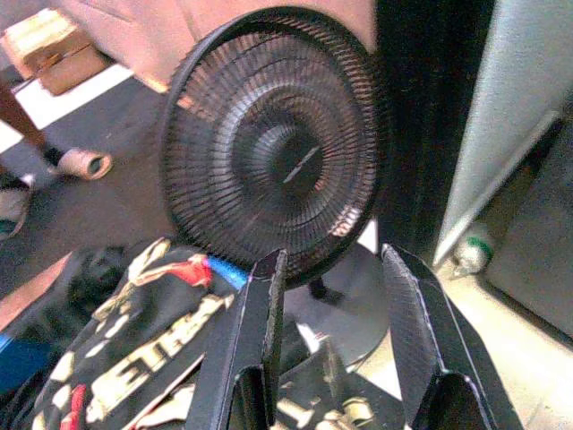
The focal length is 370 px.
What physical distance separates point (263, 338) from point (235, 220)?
37.1 centimetres

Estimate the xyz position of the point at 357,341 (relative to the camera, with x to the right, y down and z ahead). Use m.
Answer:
(0.143, 0.260, 0.781)

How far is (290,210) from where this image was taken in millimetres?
485

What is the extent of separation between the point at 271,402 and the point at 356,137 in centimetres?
48.6

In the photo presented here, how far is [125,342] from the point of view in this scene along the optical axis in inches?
11.58

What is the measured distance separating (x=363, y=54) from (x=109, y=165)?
104.0 cm

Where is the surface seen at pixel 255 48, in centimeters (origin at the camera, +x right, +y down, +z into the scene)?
(-3.7, -18.1, 39.0)

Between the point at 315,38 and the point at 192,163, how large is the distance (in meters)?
0.205

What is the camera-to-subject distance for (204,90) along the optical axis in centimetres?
36.9

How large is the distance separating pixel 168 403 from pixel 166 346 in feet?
0.135

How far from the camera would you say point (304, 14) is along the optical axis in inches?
15.25

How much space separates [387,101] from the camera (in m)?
0.512

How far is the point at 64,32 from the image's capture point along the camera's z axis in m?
1.486

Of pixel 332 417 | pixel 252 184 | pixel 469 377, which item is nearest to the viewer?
pixel 469 377

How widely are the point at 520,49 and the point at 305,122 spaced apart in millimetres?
292

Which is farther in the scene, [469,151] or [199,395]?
[469,151]

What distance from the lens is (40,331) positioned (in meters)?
0.363

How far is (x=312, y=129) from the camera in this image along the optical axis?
47.2cm

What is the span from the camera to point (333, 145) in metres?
0.504

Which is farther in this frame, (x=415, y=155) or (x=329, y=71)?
(x=415, y=155)

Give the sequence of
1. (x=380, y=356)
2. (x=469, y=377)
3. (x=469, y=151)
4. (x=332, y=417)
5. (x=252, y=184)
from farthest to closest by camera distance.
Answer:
(x=380, y=356) > (x=469, y=151) > (x=252, y=184) > (x=332, y=417) > (x=469, y=377)

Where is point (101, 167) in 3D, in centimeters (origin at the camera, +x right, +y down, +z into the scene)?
(-62.1, -16.8, 121.1)

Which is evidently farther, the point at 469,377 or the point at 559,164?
the point at 559,164
